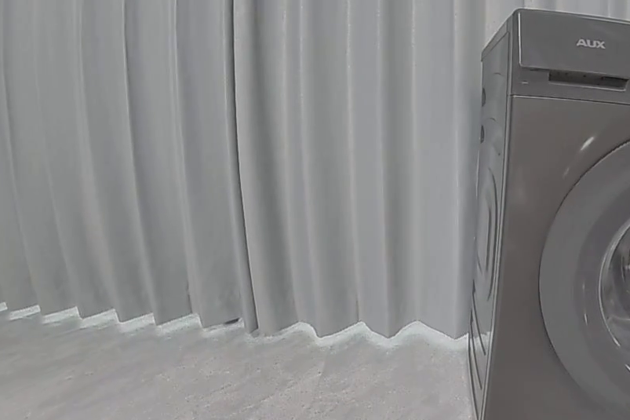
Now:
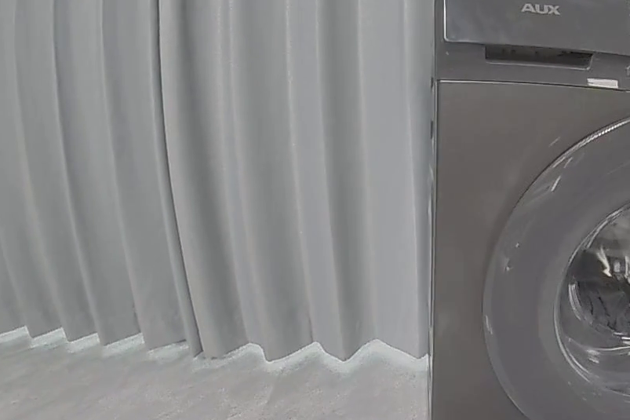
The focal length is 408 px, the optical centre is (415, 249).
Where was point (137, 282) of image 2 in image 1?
[197, 265]
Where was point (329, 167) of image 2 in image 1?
[384, 164]
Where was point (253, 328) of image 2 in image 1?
[305, 308]
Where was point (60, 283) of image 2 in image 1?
[116, 266]
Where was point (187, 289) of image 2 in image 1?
[246, 272]
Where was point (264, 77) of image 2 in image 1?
[327, 81]
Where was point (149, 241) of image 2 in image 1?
[211, 227]
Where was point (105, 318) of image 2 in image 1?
[161, 299]
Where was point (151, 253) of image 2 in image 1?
[212, 238]
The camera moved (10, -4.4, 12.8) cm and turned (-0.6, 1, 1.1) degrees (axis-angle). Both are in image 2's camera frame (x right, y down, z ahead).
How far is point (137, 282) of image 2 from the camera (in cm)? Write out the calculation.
Match in image 1: (197, 265)
Lens distortion: too large to triangulate
Depth by eye ≈ 102.6 cm
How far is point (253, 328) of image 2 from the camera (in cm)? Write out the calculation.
Match in image 1: (305, 308)
Lens distortion: too large to triangulate
Depth by eye ≈ 114.1 cm
